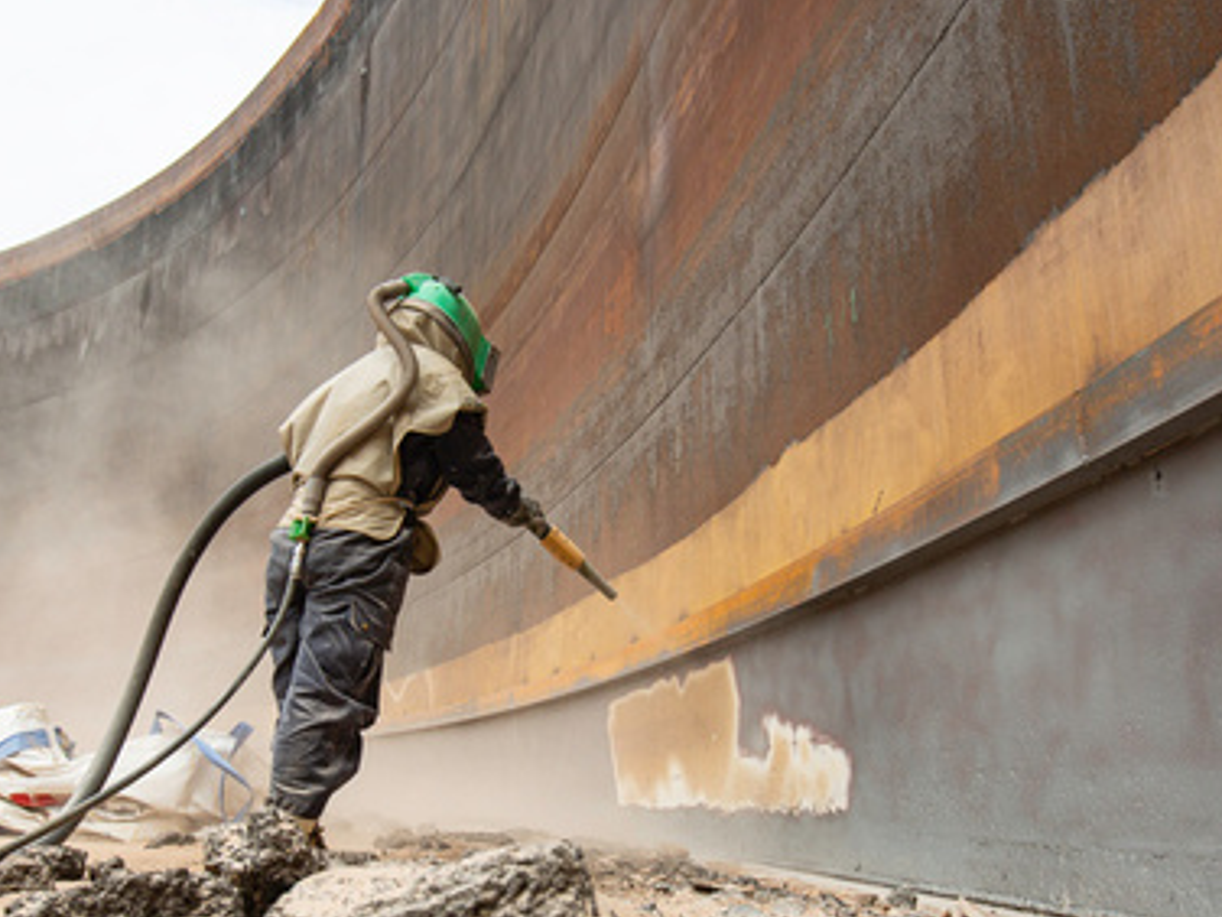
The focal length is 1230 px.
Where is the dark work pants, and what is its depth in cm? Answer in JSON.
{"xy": [329, 658], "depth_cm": 341.1}
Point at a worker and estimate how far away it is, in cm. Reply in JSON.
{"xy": [372, 534], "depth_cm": 351.9}
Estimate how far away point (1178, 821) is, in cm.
229.8
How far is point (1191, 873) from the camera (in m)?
2.27
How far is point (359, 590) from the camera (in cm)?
347.0
